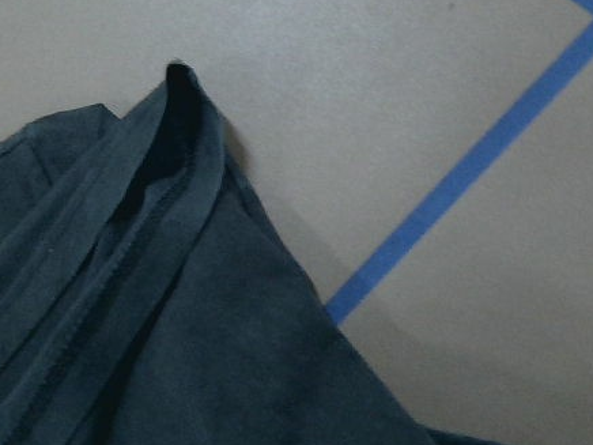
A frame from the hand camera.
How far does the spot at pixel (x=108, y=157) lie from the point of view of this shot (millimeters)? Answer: 283 millimeters
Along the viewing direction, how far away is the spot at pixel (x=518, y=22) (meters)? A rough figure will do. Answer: 0.25 meters
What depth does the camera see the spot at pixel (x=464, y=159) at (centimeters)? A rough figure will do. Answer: 25 centimeters
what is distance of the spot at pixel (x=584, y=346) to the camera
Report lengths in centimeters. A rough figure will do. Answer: 22 centimeters
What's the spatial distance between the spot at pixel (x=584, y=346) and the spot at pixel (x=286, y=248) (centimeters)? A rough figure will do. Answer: 12 centimeters
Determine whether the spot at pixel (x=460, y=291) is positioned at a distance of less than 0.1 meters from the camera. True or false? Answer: false
